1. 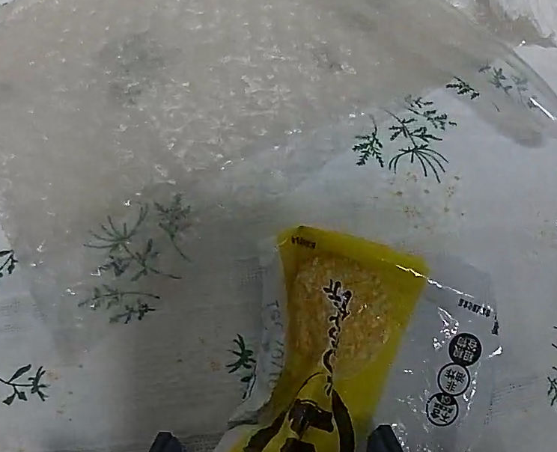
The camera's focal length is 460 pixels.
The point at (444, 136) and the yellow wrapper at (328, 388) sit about 4 in from each other.
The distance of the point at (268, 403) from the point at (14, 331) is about 3 in.
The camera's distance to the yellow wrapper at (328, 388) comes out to 4 in.
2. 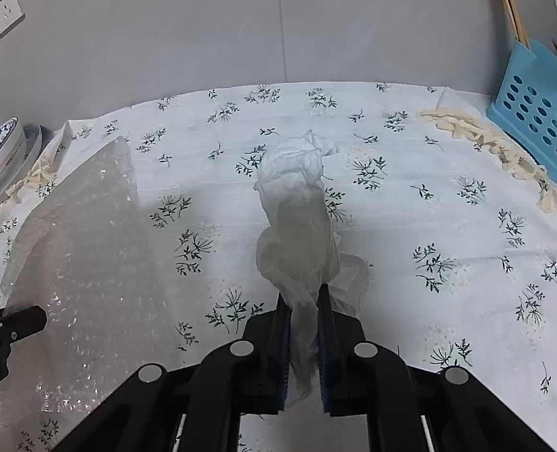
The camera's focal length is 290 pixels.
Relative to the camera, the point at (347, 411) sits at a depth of 3 in.
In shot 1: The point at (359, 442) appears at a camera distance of 4 in.
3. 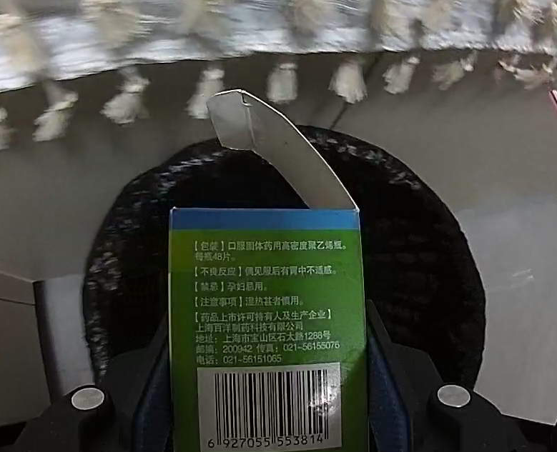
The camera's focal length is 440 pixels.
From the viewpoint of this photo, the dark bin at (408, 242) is 14 in away.
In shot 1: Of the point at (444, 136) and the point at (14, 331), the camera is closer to the point at (14, 331).
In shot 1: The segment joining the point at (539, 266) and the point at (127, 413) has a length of 6 in.
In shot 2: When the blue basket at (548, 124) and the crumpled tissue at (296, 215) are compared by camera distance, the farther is the blue basket.
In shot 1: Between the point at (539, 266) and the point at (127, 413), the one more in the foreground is the point at (127, 413).
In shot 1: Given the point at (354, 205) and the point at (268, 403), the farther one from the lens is the point at (354, 205).
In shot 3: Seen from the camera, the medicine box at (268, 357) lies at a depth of 4 in.
